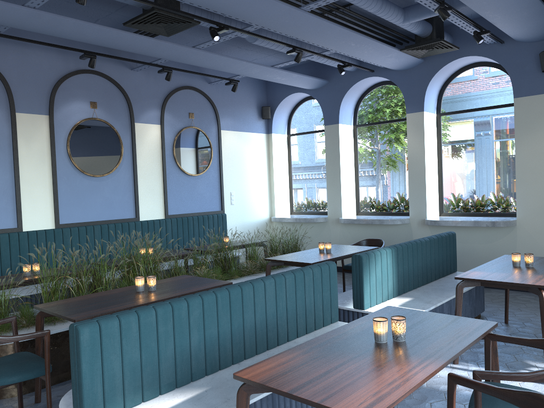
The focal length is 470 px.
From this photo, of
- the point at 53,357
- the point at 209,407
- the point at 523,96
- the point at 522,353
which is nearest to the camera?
the point at 209,407

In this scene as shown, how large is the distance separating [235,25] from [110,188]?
299 cm

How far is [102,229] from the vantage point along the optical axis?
6831 millimetres

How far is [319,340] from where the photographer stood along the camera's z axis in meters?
2.52

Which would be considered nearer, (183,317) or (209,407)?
(209,407)

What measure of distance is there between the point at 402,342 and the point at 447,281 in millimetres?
3125

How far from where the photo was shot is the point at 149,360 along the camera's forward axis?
2.56 m

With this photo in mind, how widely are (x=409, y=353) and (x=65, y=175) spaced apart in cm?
562

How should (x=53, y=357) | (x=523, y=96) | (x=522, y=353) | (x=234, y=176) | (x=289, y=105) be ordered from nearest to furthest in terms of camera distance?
(x=53, y=357) → (x=522, y=353) → (x=523, y=96) → (x=234, y=176) → (x=289, y=105)

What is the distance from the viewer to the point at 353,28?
21.9 ft

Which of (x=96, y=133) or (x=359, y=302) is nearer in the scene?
(x=359, y=302)

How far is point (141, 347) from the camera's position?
2.53 metres

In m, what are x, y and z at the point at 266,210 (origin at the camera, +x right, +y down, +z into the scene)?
(-0.11, 0.12, 9.54)

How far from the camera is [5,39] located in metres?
5.96

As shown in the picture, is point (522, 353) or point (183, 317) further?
point (522, 353)

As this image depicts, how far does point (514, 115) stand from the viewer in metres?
6.51

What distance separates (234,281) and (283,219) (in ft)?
11.4

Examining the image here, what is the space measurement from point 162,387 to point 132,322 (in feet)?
1.44

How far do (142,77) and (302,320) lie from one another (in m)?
5.33

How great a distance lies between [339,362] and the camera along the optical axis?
2198 millimetres

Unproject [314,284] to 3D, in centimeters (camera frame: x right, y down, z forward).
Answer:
(33, 63, 367)

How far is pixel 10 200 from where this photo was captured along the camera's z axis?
599 cm

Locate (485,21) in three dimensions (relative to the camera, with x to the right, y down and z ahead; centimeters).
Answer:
(303, -259, 670)
